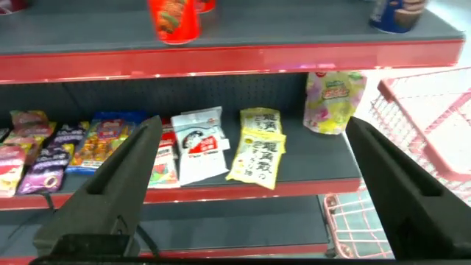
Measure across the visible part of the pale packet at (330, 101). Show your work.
Physical span ≈ 15.8 cm
Endpoints: (305, 100), (359, 104)
Apparent span = √((359 - 305)² + (104 - 100)²) = 54 px
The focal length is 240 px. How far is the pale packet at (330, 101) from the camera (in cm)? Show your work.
Depth = focal length × physical span / apparent span = 240 × 15.8 / 54 = 70.2 cm
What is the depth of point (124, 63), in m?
0.361
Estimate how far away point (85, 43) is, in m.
0.373
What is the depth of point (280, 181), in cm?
67.6
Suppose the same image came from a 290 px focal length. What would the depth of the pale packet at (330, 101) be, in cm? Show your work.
Depth = focal length × physical span / apparent span = 290 × 15.8 / 54 = 84.9 cm
